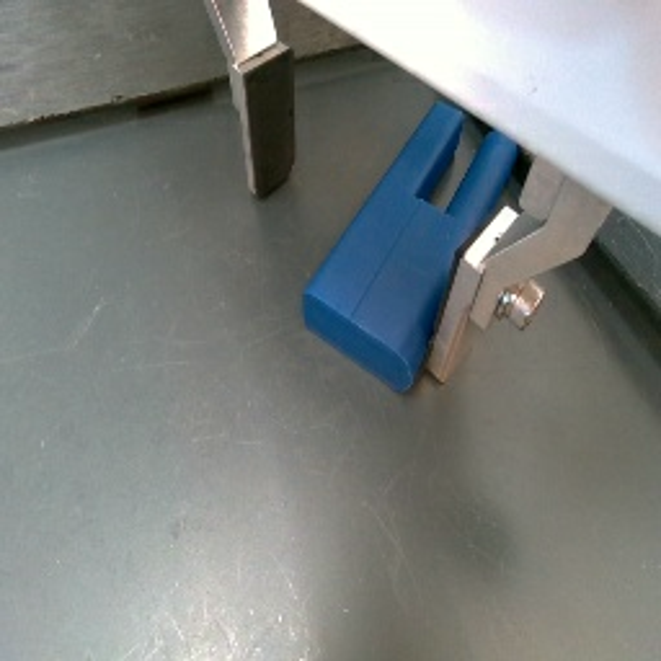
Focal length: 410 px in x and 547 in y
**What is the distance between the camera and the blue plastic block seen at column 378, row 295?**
126 mm

